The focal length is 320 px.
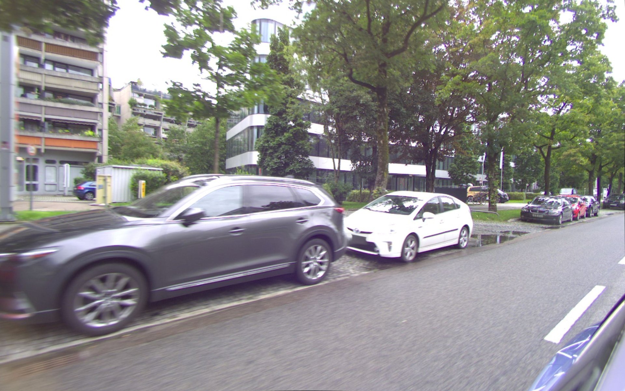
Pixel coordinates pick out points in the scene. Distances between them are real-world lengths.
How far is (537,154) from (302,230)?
234ft

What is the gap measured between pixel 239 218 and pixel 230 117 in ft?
12.3

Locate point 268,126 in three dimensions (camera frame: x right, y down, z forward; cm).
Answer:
(-302, -480, 2467)

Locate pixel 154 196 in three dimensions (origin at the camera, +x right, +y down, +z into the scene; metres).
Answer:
(-2.46, 0.08, 5.17)

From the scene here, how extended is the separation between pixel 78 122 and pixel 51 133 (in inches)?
95.4

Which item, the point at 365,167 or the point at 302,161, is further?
the point at 302,161

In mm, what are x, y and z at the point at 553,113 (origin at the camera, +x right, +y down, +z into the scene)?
(17085, -5224, 22507)

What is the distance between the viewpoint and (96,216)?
376cm

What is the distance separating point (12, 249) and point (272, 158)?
21506 millimetres

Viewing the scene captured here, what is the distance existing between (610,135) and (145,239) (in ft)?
146

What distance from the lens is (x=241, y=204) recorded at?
4.60 metres

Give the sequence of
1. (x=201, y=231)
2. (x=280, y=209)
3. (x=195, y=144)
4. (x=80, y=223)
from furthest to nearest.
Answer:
(x=195, y=144), (x=280, y=209), (x=201, y=231), (x=80, y=223)

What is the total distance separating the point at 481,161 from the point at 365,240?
45.0 metres

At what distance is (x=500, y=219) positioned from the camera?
16.5 metres

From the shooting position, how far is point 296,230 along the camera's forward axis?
496 centimetres

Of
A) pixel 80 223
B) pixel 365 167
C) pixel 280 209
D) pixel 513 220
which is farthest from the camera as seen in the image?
pixel 365 167

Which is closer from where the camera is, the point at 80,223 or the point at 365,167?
the point at 80,223

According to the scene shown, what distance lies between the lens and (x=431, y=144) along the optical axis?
25389mm

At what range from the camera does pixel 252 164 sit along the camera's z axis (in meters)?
29.5

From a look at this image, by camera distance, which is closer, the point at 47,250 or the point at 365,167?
the point at 47,250

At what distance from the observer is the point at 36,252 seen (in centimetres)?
309

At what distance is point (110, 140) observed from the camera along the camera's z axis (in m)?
38.6

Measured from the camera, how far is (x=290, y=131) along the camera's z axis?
969 inches
